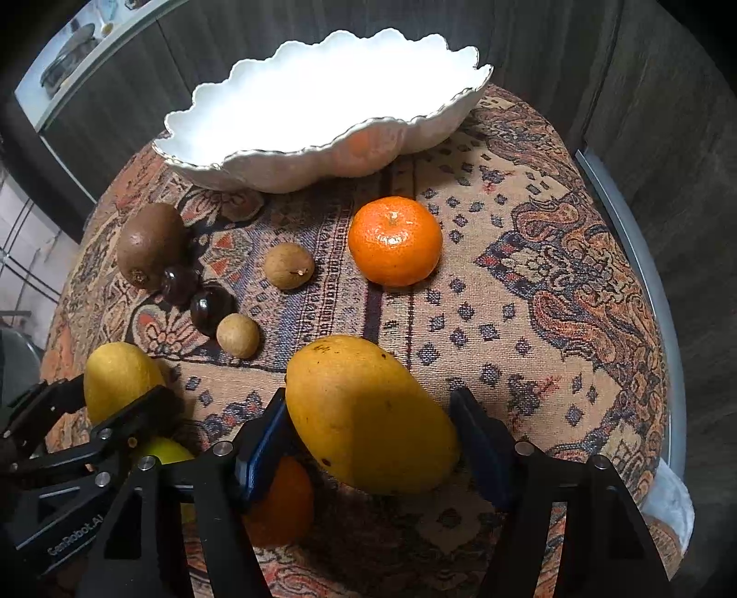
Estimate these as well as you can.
<question>If you ran a tape measure from the lens to each object, which of the mango or the kiwi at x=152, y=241 would give the larger reading?
(A) the kiwi
(B) the mango</question>
<answer>(A)</answer>
<question>If you kept only the pixel columns with index below width / 2, would the kiwi still be visible?
(A) no
(B) yes</question>
<answer>(B)</answer>
<question>Suppose the wrist-camera picture is spun 180 degrees. Of the orange at x=395, y=239 or the mango, which ends up closer to the image's top?
(A) the mango
(B) the orange</question>
<answer>(A)</answer>
<question>Hit the kiwi sideways toward the nearest side edge of the frame. Which way is that, left or right?
(A) right
(B) left</question>
<answer>(B)</answer>
